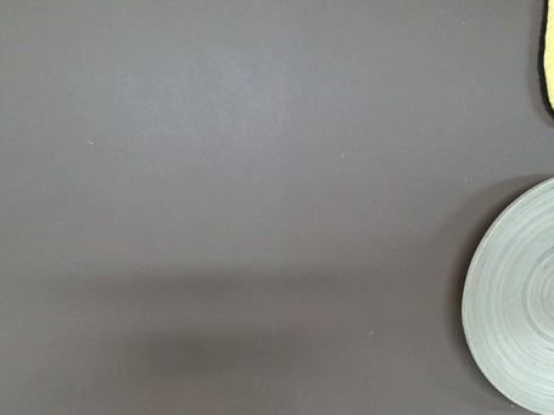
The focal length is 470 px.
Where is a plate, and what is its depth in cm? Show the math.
Pixel: (542, 295)
Edges: (541, 183), (541, 414)
Span in pixels = 414 - 183 = 231 px
Physical span ≈ 27.4 cm
Depth = focal length · physical span / span in pixels = 470 · 27.4 / 231 = 55.7 cm
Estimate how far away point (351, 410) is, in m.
0.582
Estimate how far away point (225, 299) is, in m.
0.553
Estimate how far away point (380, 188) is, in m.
0.538
